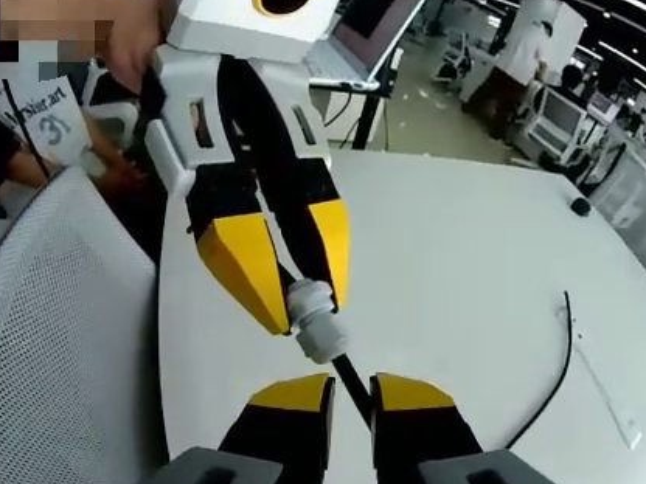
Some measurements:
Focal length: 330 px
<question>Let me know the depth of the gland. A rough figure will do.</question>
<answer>5 inches</answer>
